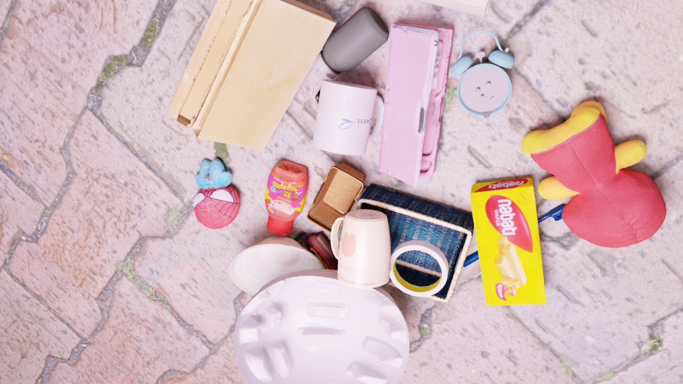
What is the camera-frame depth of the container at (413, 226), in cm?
81.8
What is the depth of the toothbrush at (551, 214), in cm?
79.1
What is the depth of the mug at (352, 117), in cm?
74.5
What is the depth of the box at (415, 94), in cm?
72.5
